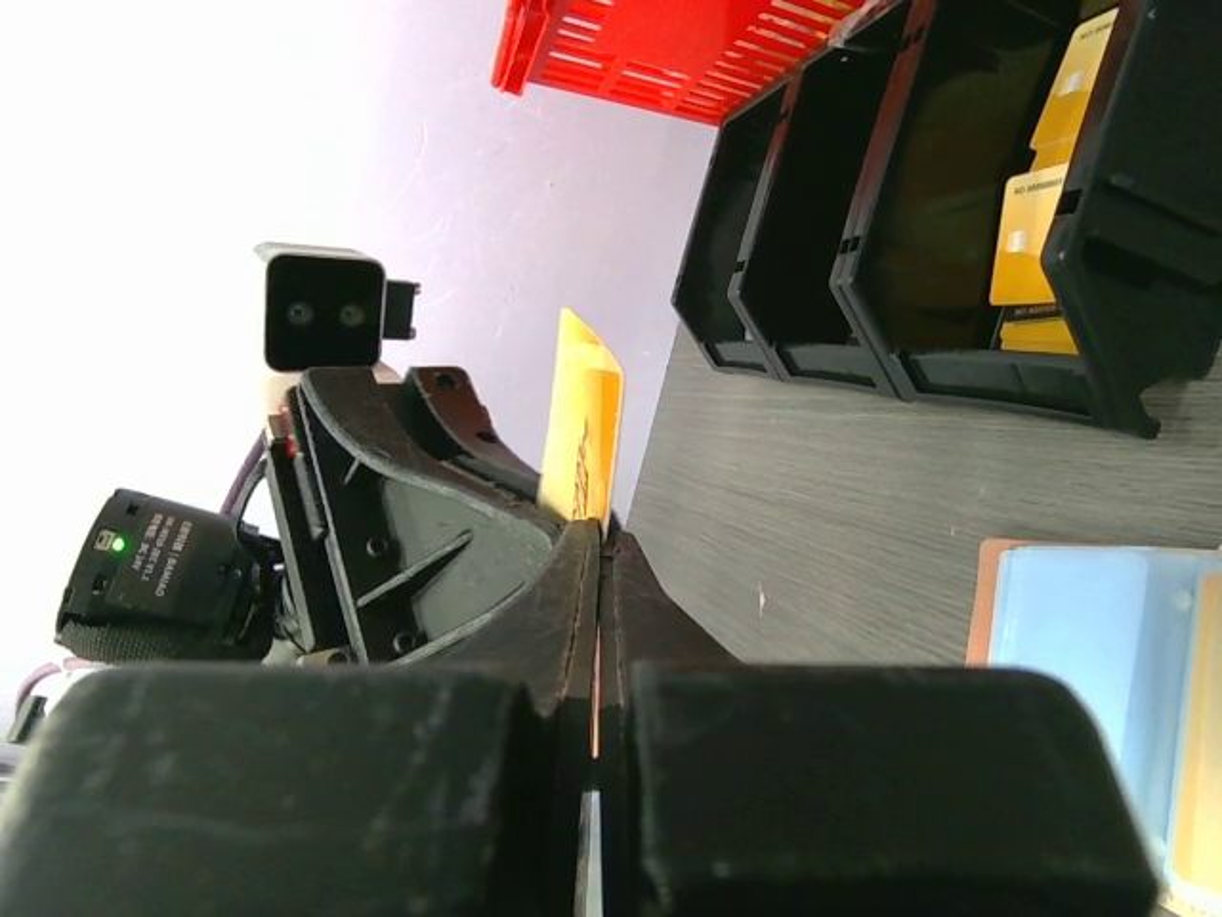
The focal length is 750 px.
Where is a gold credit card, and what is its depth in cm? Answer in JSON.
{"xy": [1033, 195], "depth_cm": 30.1}
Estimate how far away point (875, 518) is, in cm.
38.4
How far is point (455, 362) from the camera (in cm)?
77.8
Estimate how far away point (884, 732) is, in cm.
3.3
